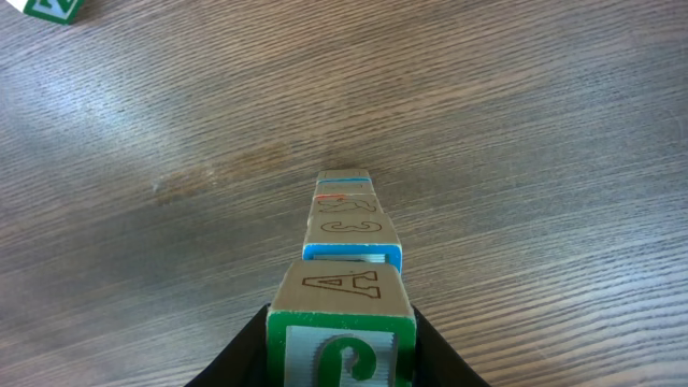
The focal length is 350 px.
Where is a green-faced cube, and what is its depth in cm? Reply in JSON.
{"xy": [340, 316], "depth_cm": 7.1}
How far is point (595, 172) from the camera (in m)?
0.219
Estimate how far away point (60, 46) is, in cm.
20.3
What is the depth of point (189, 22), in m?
0.199
